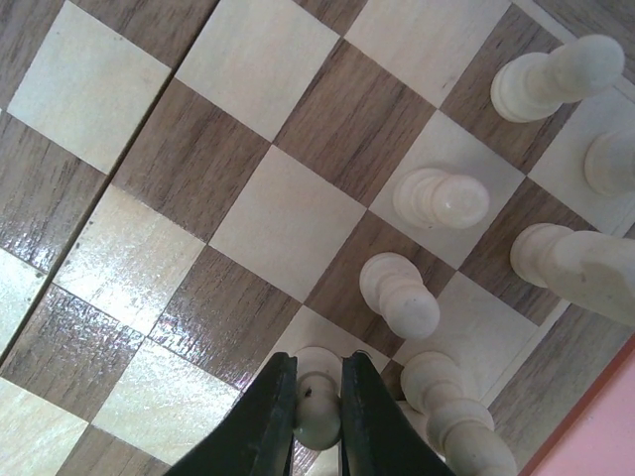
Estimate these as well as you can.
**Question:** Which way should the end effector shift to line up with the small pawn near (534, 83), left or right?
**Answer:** right

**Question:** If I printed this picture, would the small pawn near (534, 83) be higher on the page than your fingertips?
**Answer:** yes

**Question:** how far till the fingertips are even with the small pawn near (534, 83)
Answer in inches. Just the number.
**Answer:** 0.8

